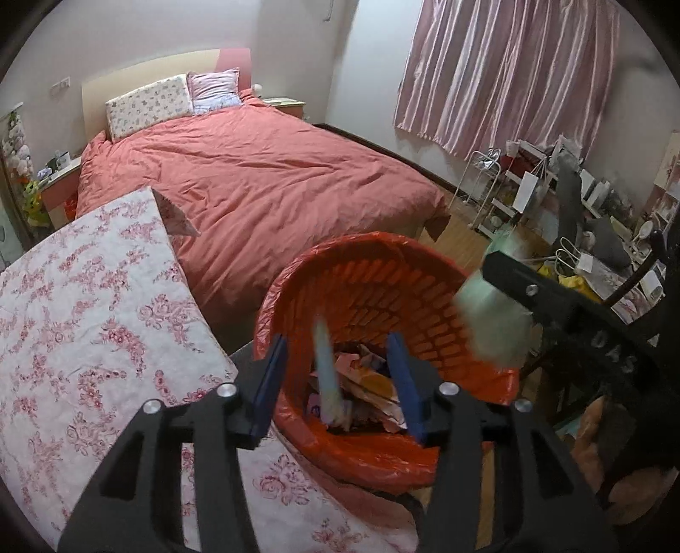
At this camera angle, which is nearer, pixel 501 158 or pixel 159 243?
pixel 159 243

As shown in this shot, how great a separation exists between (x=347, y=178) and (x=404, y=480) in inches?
37.36

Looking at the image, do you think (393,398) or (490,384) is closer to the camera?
(490,384)

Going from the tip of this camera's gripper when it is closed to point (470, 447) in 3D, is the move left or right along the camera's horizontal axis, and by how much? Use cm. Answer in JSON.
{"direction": "right", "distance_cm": 3.4}

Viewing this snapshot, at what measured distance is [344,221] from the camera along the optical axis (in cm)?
75.4

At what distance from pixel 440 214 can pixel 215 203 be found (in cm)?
92.9

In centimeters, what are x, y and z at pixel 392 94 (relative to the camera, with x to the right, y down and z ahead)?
(52.4, -179.7, 207.1)

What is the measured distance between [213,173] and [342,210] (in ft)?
1.768

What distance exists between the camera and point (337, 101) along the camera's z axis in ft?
8.216

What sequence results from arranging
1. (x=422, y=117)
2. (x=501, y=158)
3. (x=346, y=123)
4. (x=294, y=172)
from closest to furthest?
(x=294, y=172) → (x=501, y=158) → (x=422, y=117) → (x=346, y=123)

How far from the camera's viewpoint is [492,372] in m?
0.246

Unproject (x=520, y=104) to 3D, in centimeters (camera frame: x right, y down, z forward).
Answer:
(138.1, -131.1, 128.3)

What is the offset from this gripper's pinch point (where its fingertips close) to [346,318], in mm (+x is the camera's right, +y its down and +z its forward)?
(12, 27, 270)

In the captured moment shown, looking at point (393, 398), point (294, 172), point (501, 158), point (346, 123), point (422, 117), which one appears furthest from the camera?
point (346, 123)

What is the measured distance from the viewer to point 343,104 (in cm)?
247.7

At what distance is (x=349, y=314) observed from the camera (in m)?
0.399

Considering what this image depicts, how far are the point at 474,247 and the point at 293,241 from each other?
56.57 inches

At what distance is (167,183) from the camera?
0.782 metres

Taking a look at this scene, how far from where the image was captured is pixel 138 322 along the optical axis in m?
0.180

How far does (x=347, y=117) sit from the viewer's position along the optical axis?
253.9 centimetres

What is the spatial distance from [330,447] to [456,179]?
2451 mm

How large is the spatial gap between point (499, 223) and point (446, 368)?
1.801m

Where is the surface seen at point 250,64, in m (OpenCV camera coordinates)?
(-0.761, -1.841, 1.598)

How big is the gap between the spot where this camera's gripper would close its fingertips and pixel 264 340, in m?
0.097

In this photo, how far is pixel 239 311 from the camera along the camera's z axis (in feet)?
1.919

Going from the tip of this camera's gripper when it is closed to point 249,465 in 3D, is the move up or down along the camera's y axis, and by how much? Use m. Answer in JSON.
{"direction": "down", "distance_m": 0.087}

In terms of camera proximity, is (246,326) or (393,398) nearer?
(393,398)
